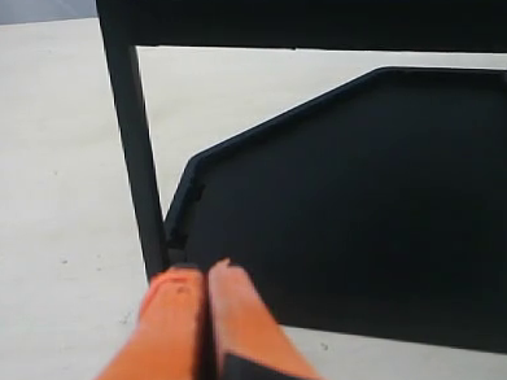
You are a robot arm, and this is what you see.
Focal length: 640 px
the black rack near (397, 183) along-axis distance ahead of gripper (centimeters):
27.9
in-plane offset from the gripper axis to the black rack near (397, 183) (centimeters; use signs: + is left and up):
-12.7, -10.1
